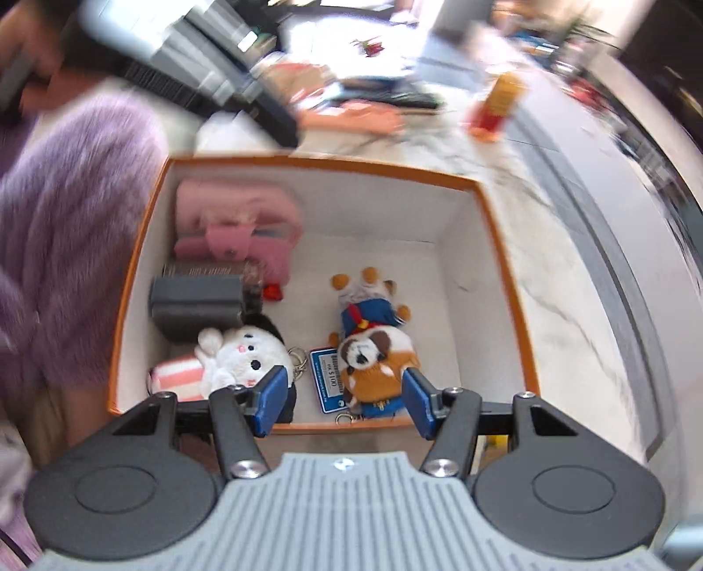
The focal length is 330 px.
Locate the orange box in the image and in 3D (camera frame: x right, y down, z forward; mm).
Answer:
[496,229], at (140, -62, 280)

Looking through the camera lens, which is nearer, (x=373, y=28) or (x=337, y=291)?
(x=337, y=291)

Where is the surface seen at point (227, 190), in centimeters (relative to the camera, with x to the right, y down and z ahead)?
(-10.6, -9.4, 27.0)

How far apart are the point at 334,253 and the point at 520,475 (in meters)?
0.33

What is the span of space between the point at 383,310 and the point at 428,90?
578 mm

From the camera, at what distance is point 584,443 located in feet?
0.18

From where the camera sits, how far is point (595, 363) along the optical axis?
38.4 centimetres

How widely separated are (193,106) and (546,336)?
1.488 ft

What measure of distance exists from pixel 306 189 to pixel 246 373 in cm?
18.0

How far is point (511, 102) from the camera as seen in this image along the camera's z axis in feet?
1.50

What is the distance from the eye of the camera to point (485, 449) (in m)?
0.30

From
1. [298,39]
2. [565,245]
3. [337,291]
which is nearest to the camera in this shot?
[337,291]

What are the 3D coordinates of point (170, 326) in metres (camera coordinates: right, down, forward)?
(-0.143, 0.025, 0.240)

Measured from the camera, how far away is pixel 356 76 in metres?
0.49

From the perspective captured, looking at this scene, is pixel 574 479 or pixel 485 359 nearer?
pixel 574 479

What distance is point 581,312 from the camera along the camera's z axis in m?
0.42

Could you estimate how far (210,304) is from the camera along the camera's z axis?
237 mm

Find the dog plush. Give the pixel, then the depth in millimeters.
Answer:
(373,347), 271 millimeters

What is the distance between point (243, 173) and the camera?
0.899 feet
